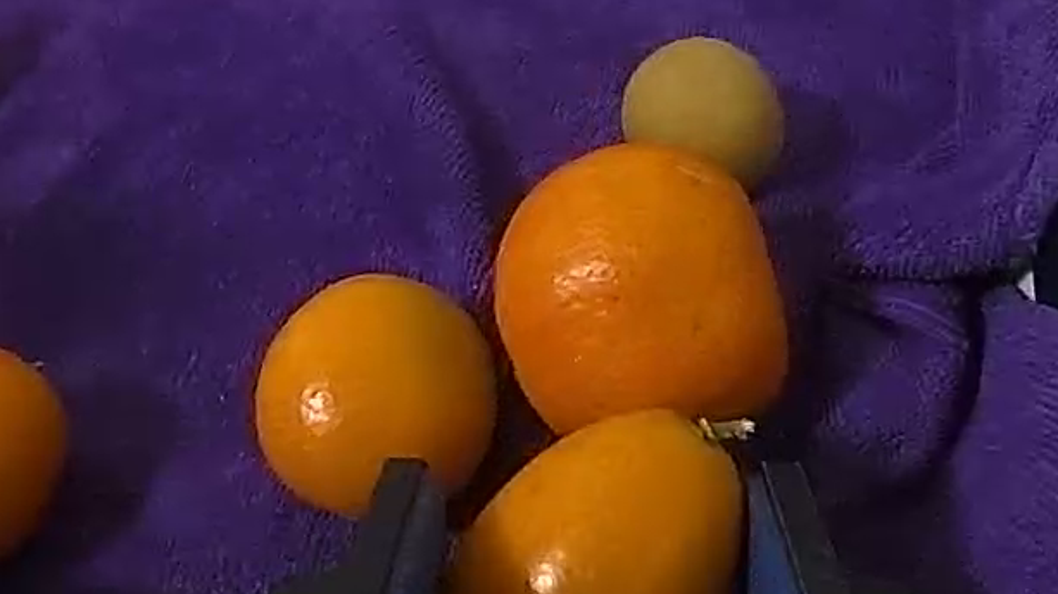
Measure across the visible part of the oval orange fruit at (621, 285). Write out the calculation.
Actual size ≈ 3.6 cm
Edges: (494, 297), (771, 273)
Size in pixels = √((771 - 494)² + (297 - 273)²) = 278 px
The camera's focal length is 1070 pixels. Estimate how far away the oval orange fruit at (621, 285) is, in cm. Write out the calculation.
Depth = focal length × actual size / size in pixels = 1070 × 3.6 / 278 = 13.9 cm
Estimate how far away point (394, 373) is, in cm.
13.6
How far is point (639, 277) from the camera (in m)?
0.129
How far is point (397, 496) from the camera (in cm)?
10.8
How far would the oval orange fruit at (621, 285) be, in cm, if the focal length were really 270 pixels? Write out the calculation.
Depth = focal length × actual size / size in pixels = 270 × 3.6 / 278 = 3.5 cm
